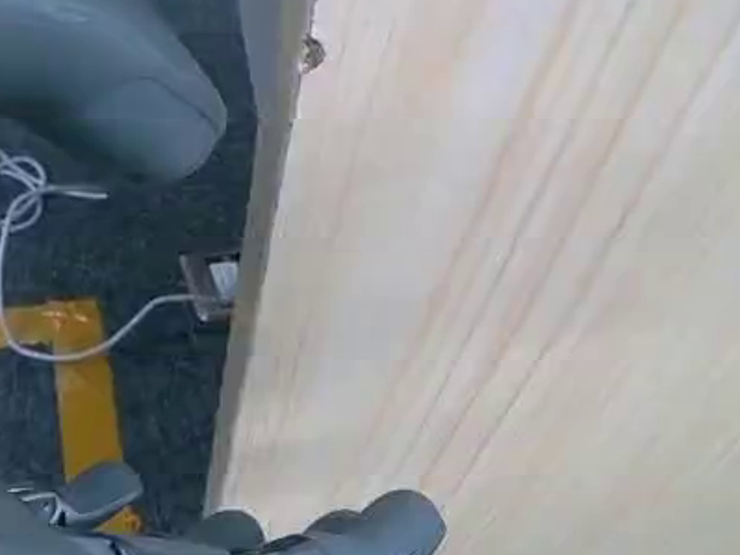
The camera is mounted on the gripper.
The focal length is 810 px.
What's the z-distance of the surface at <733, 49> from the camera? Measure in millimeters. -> 171
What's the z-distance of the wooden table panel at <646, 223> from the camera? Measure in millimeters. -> 204
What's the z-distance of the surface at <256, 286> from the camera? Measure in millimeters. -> 176
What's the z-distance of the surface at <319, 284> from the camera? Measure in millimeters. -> 180
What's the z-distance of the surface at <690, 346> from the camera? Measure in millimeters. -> 258
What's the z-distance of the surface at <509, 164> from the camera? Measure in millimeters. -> 172
